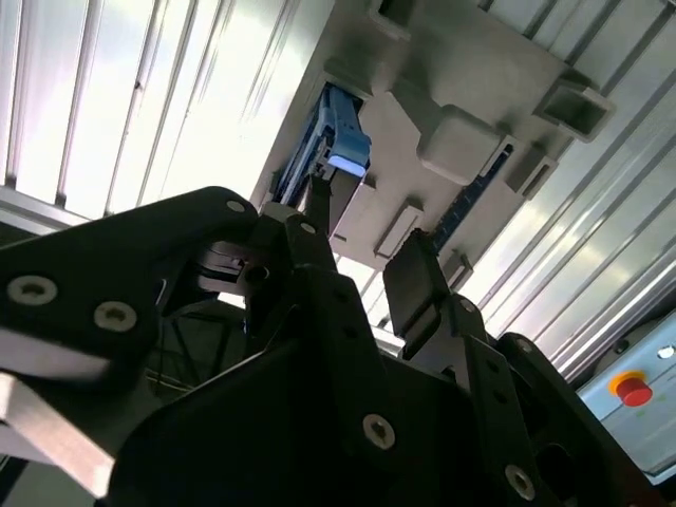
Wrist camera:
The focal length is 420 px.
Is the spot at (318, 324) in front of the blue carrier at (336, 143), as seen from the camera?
Yep
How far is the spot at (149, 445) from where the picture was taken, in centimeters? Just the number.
5.6
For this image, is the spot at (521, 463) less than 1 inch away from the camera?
Nope
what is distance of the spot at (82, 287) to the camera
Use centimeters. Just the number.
6.6
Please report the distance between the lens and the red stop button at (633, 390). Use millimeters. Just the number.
413
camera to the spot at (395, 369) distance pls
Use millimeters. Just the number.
88
